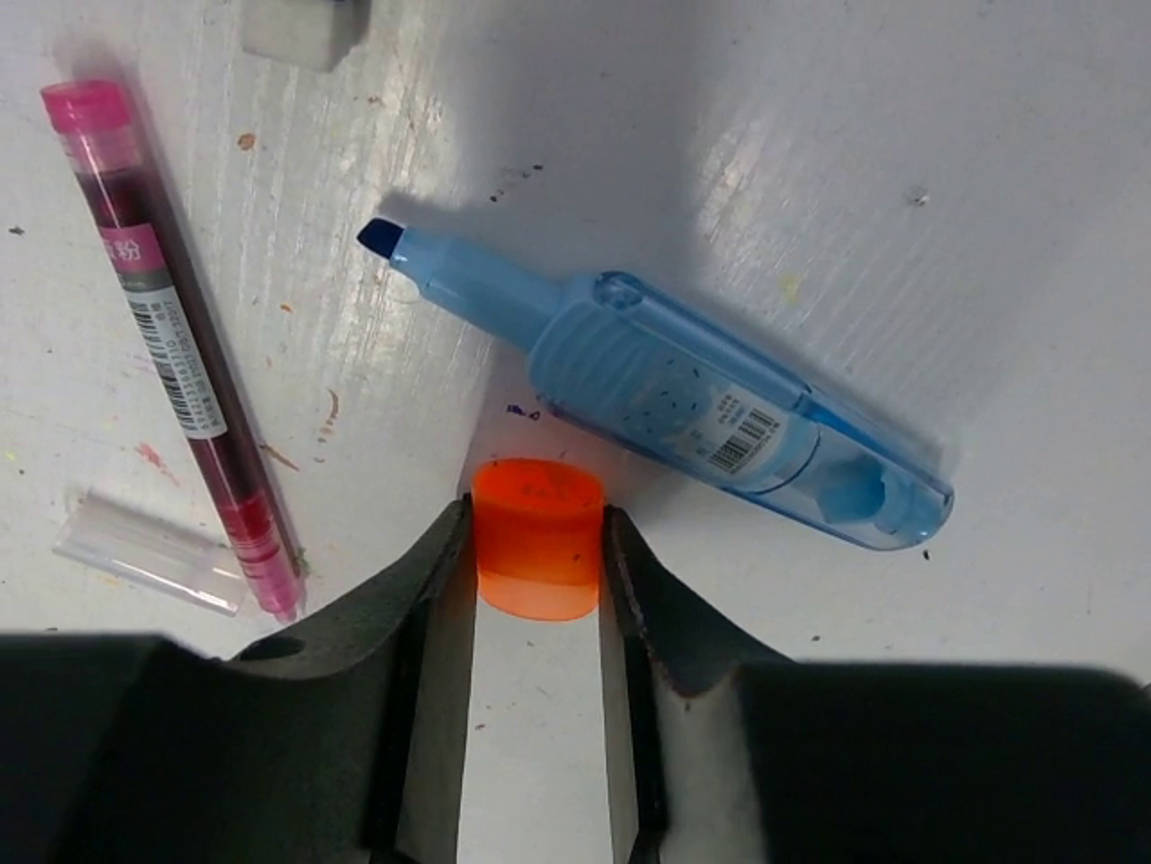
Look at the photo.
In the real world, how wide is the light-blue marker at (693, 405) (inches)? It's about 1.0 inches across.
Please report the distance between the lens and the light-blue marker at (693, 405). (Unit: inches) It's about 4.6 inches away.
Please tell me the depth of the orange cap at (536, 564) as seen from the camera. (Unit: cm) It's about 13.6 centimetres away.
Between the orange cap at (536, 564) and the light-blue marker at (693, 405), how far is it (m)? It comes to 0.044 metres.
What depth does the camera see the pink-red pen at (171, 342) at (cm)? Around 11.9 centimetres.
